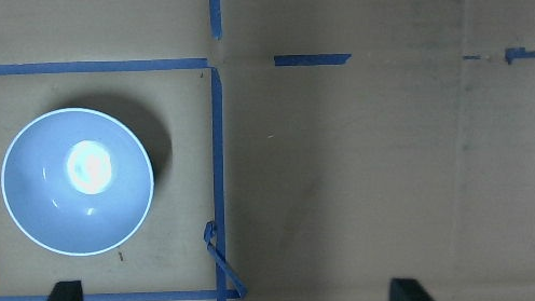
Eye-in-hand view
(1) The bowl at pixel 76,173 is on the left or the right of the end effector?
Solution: left
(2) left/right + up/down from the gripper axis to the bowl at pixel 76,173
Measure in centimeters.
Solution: 14 centimeters to the left, then 4 centimeters down
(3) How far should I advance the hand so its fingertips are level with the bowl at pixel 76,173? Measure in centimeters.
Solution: 33 centimeters
